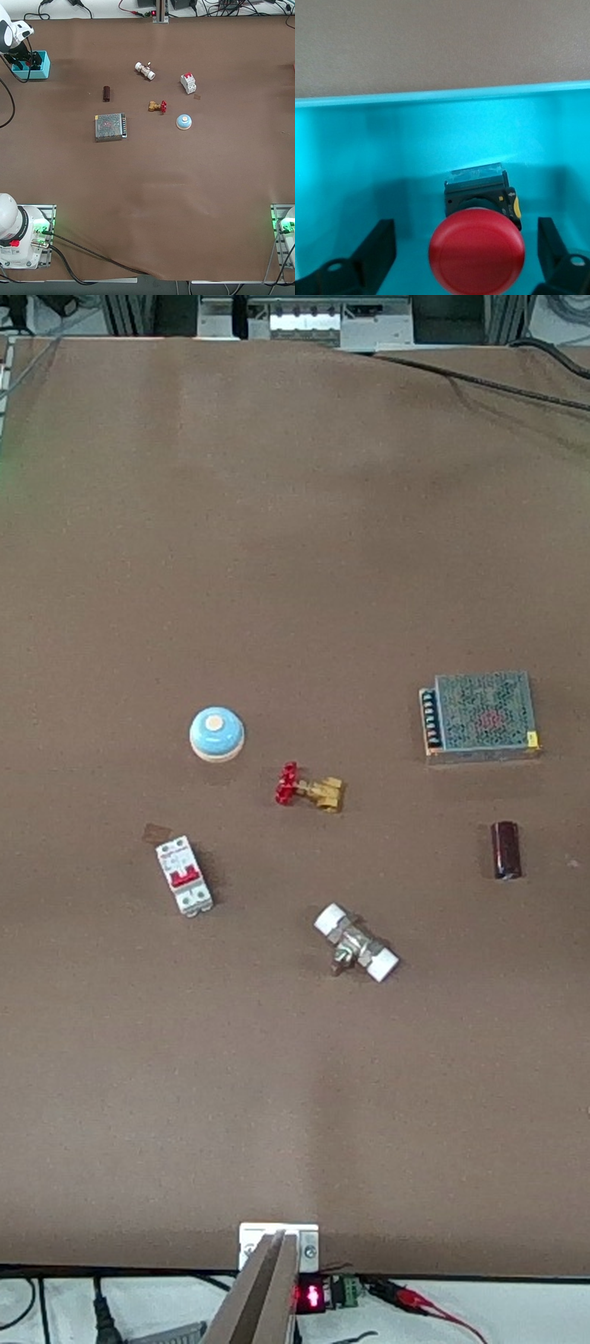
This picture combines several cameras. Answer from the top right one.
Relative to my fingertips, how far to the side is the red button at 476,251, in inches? 0.3 in right
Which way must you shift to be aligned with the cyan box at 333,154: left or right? left
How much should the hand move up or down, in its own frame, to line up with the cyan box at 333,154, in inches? 1.8 in up
